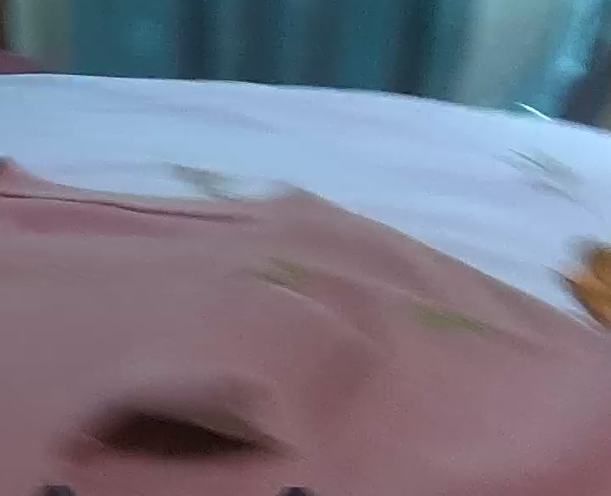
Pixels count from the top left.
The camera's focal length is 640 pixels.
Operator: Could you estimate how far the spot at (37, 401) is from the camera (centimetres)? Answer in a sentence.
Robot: The spot at (37, 401) lies at roughly 19.8 cm from the camera.
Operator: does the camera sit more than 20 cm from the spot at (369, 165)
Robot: Yes.
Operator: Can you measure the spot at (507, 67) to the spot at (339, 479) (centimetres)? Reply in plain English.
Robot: Straight-line distance, the spot at (507, 67) to the spot at (339, 479): 130.6 cm.
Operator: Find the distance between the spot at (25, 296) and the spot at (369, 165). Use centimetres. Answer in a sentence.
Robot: The distance from the spot at (25, 296) to the spot at (369, 165) is 23.1 cm.
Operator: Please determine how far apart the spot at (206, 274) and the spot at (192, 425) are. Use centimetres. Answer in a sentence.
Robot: The spot at (192, 425) lies at a distance from the spot at (206, 274) of about 8.8 cm.
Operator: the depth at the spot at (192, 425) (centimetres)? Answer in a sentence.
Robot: The distance from the camera to the spot at (192, 425) is 19.9 cm.
